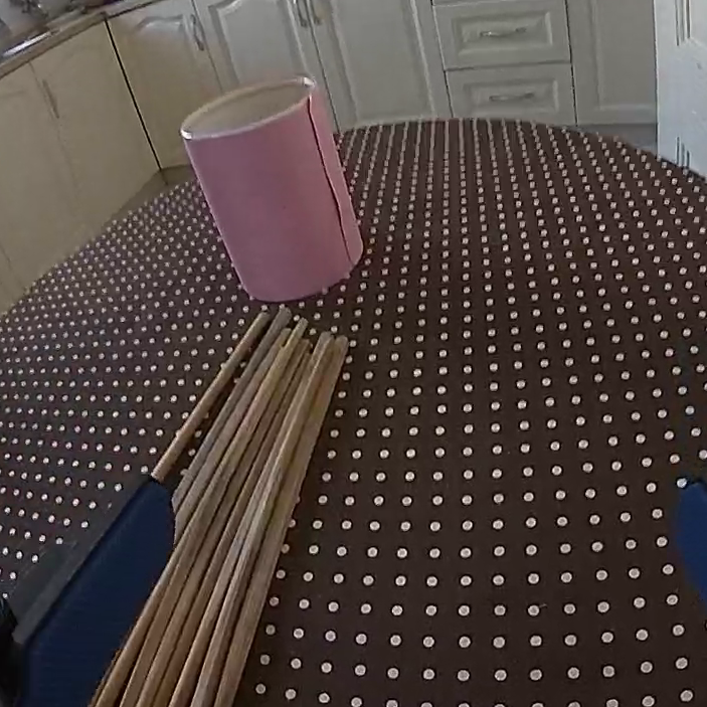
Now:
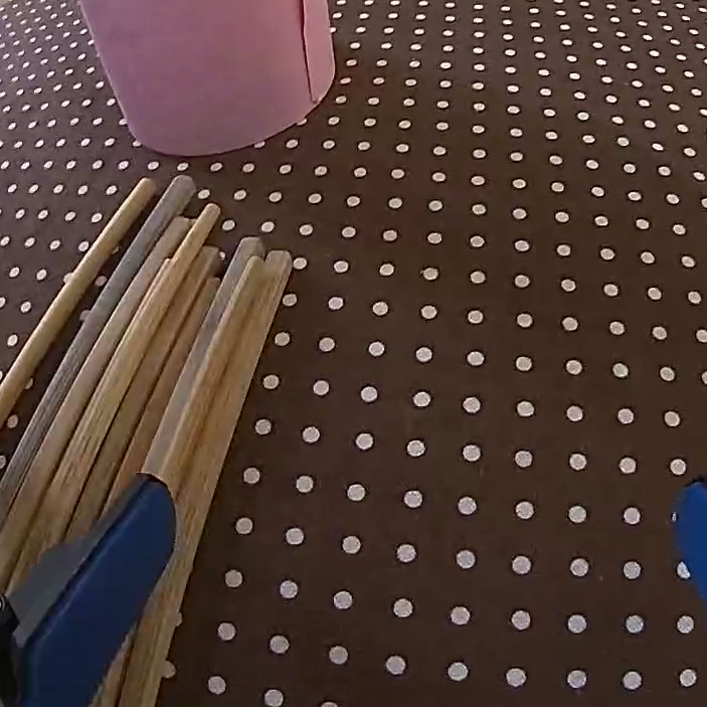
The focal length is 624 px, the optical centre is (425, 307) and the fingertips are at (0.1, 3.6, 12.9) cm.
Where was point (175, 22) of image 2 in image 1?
[272, 224]
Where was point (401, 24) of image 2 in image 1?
[401, 213]
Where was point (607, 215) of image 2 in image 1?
[565, 322]
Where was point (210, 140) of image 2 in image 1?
[295, 291]
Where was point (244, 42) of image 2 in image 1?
[308, 236]
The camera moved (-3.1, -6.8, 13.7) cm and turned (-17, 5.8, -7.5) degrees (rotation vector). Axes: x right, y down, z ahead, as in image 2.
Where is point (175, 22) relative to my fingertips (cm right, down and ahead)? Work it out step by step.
Match in image 1: (272, 224)
Lens distortion: too large to triangulate
Estimated depth: about 15.2 cm
Right of the camera: about -7.0 cm
Down from the camera: about -8.0 cm
From the fingertips = (right, down, depth) - fingertips = (-7.0, -8.0, 15.2) - (0.1, 3.6, 12.9) = (-7.1, -11.6, 2.3) cm
Is that point where the fingertips would close? no
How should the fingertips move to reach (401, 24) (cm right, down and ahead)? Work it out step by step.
Match in image 1: (401, 213)
Lens distortion: large, but it mostly cancels out here
Corrected for the turn = (401, 213) rotated by (17, -5.8, 7.5) degrees = (358, 0)
Shift in x = 358 - 401 = -43 px
Pixels from centre = 358 - 425 = -67 px
Depth = (focal length * move right - pixels from centre * move ahead) / shift = (624 * (-3.1) - (-67) * 13.7) / (-43) = (-1934.4 - (-917.9)) / (-43) = -1016.5 / (-43) = 23.6 cm
Right of the camera: about -0.9 cm
Down from the camera: about -11.5 cm
From the fingertips = (right, down, depth) - fingertips = (-0.9, -11.5, 23.6) - (0.1, 3.6, 12.9) = (-1.0, -15.1, 10.7) cm
Is that point where the fingertips would close? no
